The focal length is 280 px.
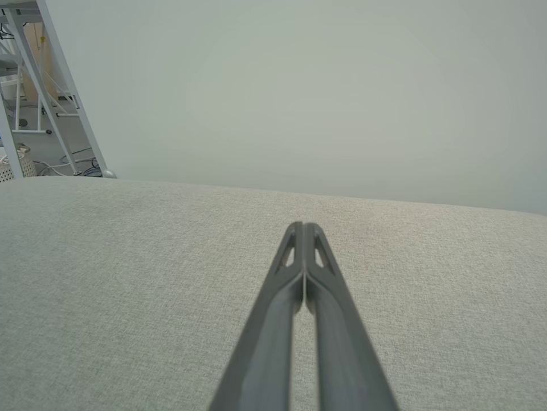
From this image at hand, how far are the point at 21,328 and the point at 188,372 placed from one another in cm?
16.9

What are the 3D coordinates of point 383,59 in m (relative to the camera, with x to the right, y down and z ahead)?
(0.201, -0.269, 0.494)

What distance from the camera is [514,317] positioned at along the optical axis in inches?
9.21

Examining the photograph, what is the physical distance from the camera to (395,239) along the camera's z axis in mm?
334

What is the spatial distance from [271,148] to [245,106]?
0.108 metres

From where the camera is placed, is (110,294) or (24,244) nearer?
(110,294)

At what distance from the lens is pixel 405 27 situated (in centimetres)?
45.7

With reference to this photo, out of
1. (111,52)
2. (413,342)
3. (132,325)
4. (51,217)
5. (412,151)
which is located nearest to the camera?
(413,342)

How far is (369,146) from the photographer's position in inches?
23.20

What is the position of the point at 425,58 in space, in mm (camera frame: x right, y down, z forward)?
(272, -264, 474)

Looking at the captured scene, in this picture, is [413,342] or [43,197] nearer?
[413,342]

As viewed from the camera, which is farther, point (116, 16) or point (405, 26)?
point (116, 16)

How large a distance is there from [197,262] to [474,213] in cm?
39.8

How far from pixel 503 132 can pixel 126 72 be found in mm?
819

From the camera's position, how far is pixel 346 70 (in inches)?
20.59

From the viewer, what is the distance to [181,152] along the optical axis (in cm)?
74.5

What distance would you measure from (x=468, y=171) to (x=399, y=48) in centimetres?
29.2

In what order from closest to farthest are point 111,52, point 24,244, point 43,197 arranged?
point 24,244 < point 43,197 < point 111,52

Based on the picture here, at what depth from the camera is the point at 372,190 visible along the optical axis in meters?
0.643

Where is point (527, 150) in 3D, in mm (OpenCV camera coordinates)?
(501, -108, 502)

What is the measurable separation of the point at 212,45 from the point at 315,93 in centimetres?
23.0

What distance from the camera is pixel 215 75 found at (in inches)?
23.79

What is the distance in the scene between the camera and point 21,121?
2.704 metres
